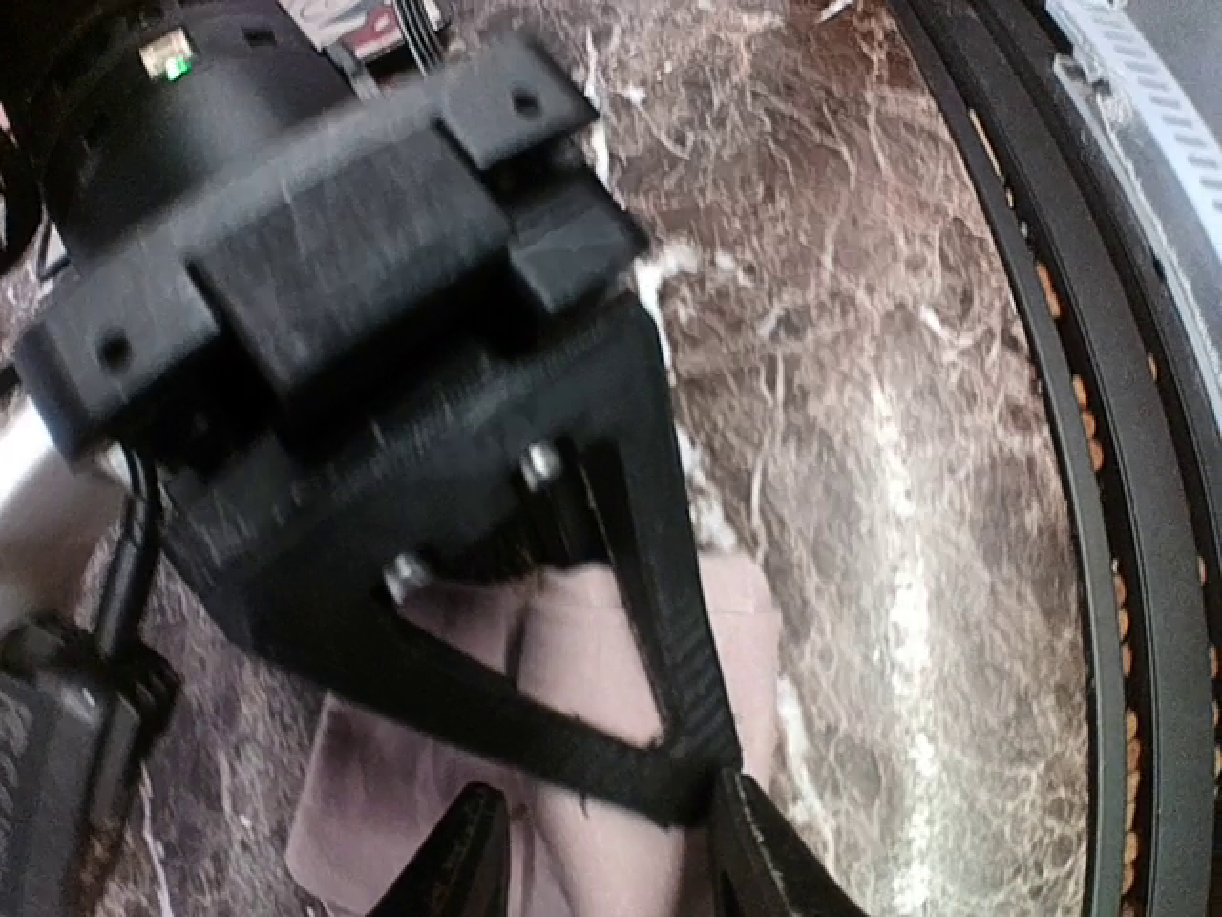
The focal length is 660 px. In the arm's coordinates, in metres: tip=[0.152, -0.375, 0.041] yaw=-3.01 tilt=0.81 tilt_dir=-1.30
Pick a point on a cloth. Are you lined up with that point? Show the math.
Cloth: pixel (384, 782)
Going straight down, the gripper lands at: (610, 808)
Gap right in the image ≈ -0.054 m
Gap up in the image ≈ -0.001 m
Image right, in the arm's axes = (cos(yaw), sin(yaw)) = (cos(-3.01), sin(-3.01)) = (-0.991, -0.131)
Image up, in the arm's axes = (-sin(yaw), cos(yaw)) = (0.131, -0.991)
Move = gap right · image right + gap up · image up = -0.054 · (-0.991, -0.131) + (-0.001) · (0.131, -0.991) = (0.053, 0.008) m
Target = tip + move = (0.152, -0.375) + (0.053, 0.008) = (0.205, -0.367) m
Distance to move = √(0.053² + 0.008²) = 0.054 m
Lined up (within 0.02 m)? 0.054 ≥ 0.02, so no
